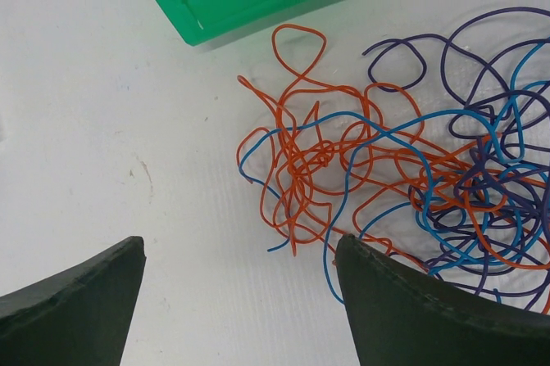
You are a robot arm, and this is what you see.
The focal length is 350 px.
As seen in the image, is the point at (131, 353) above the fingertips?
no

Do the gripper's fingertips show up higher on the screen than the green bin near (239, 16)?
no

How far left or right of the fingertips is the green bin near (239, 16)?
right by 0.1 in

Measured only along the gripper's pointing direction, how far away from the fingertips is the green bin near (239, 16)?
5.3 in

